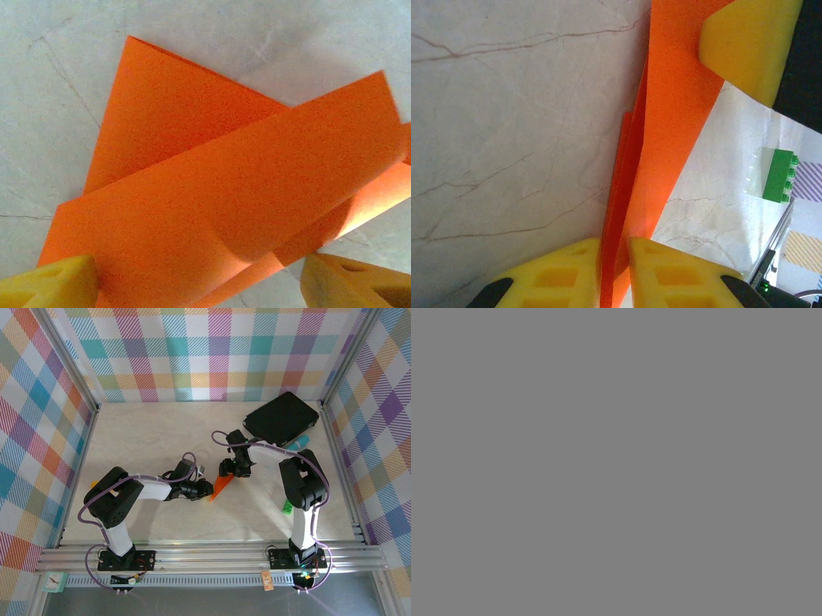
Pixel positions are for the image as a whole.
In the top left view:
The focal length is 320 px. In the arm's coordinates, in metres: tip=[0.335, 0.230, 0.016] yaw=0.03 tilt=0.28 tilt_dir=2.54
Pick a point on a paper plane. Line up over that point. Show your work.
Paper plane: pixel (208, 200)
Where the gripper would land: (201, 271)
Offset right in the picture ≈ 0.004 m
Offset up in the picture ≈ 0.028 m
Picture right, in the arm's axes = (cos(yaw), sin(yaw)) = (cos(0.03), sin(0.03)) = (1.000, 0.030)
Picture up, in the arm's axes = (-sin(yaw), cos(yaw)) = (-0.030, 1.000)
Move = offset right × picture right + offset up × picture up = 0.004 × (1.000, 0.030) + 0.028 × (-0.030, 1.000) = (0.003, 0.028) m
New position = tip + move = (0.335, 0.230) + (0.003, 0.028) = (0.338, 0.258) m
Length of the move = √(0.003² + 0.028²) = 0.028 m
Lined up already (within 0.02 m)? 0.028 ≥ 0.02, so no
